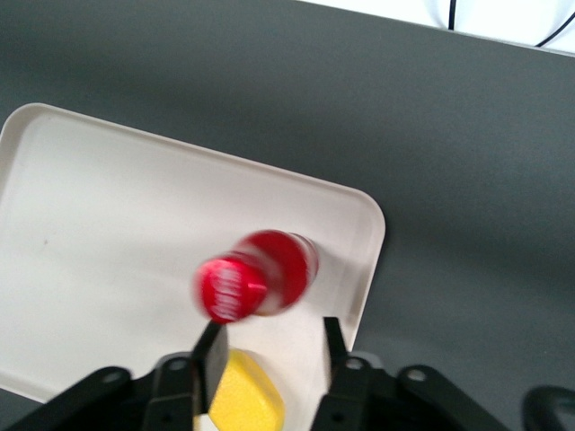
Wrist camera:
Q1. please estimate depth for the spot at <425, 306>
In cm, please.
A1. 29.9

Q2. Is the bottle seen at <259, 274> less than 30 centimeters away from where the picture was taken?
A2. yep

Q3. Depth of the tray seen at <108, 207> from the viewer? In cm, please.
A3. 32.5

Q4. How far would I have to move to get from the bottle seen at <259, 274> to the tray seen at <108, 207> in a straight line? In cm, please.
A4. 23.8

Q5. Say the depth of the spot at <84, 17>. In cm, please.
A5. 33.8

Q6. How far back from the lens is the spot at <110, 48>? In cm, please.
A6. 33.4

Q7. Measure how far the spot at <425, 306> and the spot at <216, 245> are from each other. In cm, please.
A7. 19.1

